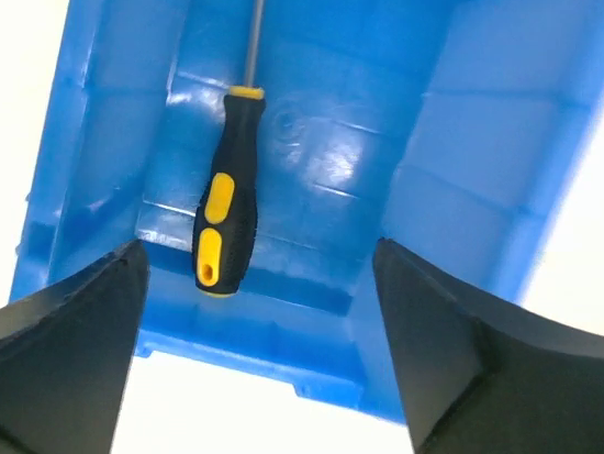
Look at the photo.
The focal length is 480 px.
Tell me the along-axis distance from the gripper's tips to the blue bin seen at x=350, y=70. 0.119 meters
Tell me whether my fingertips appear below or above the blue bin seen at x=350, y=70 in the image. below
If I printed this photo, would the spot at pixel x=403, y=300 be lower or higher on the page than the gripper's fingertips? lower
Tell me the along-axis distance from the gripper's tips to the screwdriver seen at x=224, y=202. 0.060 meters
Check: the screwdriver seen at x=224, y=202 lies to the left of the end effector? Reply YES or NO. YES
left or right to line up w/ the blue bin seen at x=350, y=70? right
